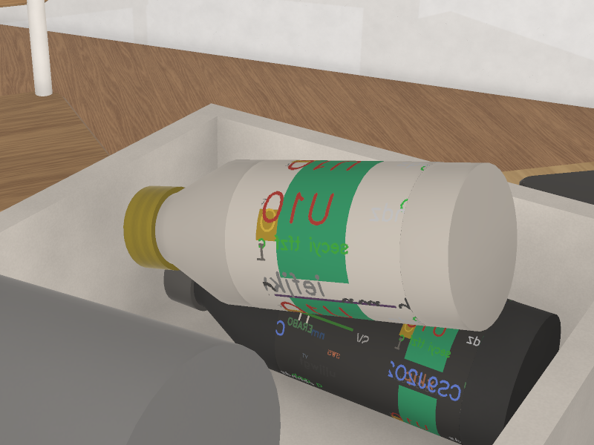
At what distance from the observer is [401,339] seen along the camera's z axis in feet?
1.162

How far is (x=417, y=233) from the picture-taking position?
29.8 cm

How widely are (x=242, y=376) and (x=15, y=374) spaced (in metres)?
0.052

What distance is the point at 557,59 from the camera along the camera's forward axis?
9.827 feet

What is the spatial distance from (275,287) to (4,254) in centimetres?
9.5

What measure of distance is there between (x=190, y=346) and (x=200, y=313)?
20.5cm

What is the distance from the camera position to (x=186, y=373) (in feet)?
0.762

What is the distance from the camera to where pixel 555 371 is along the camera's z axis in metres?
0.290

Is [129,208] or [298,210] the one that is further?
[129,208]

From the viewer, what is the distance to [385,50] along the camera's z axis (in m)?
3.150

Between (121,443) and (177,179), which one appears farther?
(177,179)

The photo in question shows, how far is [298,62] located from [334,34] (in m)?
0.153

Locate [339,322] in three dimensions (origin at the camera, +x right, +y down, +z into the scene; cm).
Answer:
(1.5, 3.4, 36.4)

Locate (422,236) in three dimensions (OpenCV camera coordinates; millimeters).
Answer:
(35, 4, 297)

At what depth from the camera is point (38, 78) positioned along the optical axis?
5.703 feet

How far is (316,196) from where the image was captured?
0.321 m

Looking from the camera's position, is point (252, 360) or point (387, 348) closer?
point (252, 360)

